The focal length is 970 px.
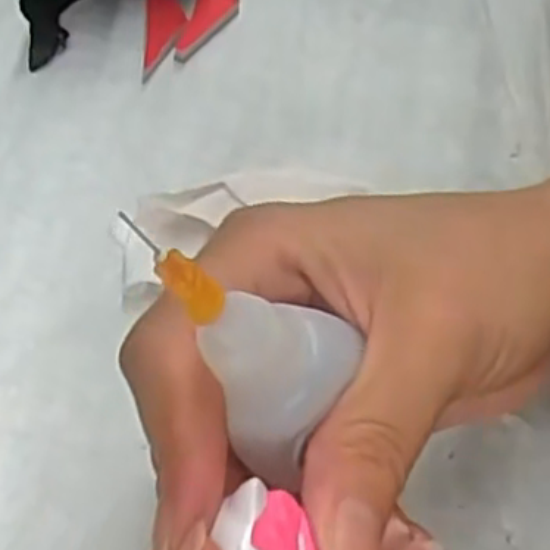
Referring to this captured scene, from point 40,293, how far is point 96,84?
82 mm

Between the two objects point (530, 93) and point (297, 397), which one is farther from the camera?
point (530, 93)

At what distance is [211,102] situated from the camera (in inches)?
12.76

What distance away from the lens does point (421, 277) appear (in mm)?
189

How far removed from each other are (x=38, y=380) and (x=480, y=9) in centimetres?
20.8

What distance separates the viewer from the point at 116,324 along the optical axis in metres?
0.276

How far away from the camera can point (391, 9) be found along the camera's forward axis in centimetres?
35.4

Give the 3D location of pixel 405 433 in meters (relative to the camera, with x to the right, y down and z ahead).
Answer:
(0.023, 0.028, 0.173)

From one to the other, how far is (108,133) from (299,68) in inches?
2.75

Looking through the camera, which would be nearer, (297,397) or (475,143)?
(297,397)

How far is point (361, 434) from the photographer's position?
6.74 inches

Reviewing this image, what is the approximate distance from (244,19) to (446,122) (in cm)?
8.0

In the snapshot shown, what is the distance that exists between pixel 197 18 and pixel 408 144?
0.290 feet

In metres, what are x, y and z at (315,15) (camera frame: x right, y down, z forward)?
(0.015, -0.094, 0.349)

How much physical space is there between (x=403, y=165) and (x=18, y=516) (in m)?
0.157

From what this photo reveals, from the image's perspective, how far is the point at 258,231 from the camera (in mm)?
191

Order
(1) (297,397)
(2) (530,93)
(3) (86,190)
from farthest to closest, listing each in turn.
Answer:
(2) (530,93), (3) (86,190), (1) (297,397)

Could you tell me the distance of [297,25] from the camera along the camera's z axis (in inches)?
13.61

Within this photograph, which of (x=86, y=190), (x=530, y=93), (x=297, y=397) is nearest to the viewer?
(x=297, y=397)

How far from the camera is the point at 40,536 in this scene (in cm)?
24.3

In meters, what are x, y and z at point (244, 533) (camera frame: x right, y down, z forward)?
(-0.005, 0.041, 0.156)

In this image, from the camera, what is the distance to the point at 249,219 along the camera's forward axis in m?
0.194
